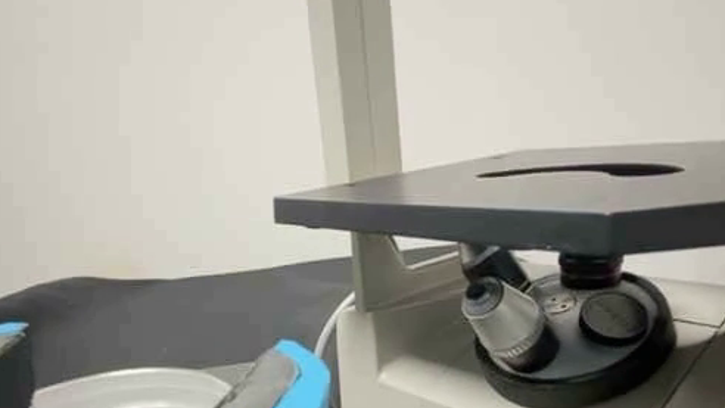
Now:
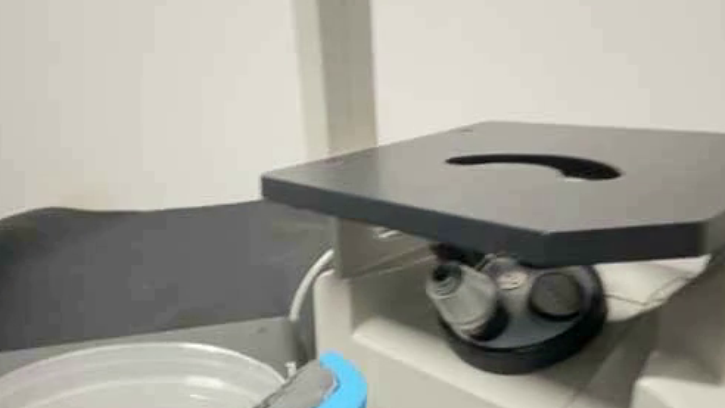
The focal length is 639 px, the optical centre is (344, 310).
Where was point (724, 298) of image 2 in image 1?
out of view
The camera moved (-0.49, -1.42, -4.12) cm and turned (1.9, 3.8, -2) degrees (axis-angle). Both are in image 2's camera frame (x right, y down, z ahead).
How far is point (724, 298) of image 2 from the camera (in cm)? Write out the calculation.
In image 1: out of view, so can't triangulate
Depth by eye ≈ 21.5 cm
